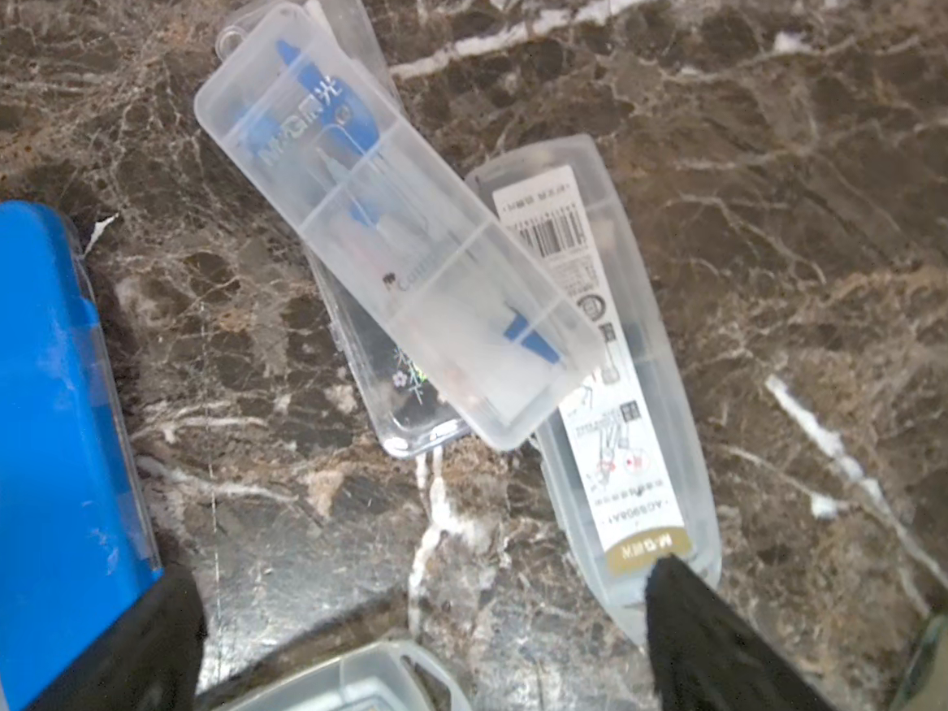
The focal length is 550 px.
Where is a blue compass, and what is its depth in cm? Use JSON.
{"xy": [385, 221], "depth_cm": 14.4}
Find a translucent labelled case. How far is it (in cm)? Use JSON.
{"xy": [613, 388], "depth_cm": 15.8}
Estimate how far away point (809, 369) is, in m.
0.175
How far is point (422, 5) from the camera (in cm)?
18.1
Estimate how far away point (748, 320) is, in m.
0.176
